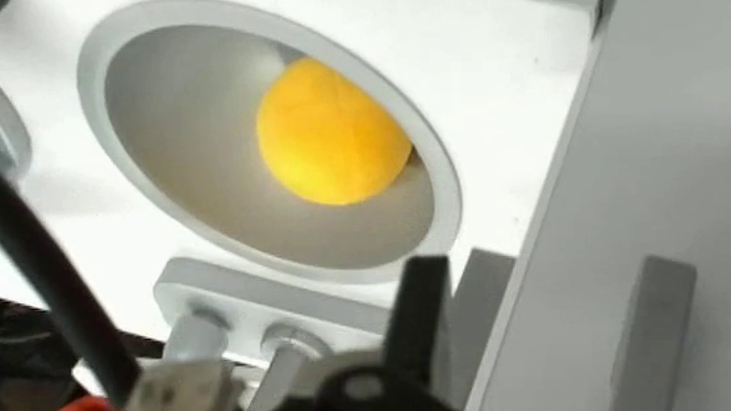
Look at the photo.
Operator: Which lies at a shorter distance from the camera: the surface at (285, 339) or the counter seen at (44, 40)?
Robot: The counter seen at (44, 40).
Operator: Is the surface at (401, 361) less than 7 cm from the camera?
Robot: No.
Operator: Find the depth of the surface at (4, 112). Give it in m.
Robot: 0.448 m.
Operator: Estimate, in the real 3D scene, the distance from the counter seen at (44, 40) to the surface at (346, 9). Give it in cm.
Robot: 14.1 cm.
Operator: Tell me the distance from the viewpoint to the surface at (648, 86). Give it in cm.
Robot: 28.2 cm.
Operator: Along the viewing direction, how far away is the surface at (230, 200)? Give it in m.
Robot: 0.458 m.
